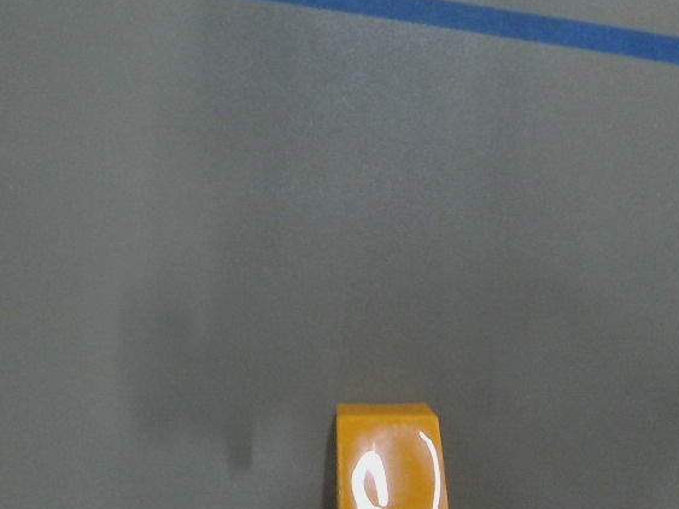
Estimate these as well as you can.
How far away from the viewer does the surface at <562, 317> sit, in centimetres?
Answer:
Roughly 19.4 cm.
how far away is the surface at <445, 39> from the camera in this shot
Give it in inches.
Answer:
About 7.9 in.
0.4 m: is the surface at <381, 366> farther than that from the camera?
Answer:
No.
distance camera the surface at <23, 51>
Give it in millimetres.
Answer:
Roughly 196 mm from the viewpoint.
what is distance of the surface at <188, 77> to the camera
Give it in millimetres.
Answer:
I'd estimate 197 mm.
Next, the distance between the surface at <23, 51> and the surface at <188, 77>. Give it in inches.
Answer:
Roughly 2.4 in.
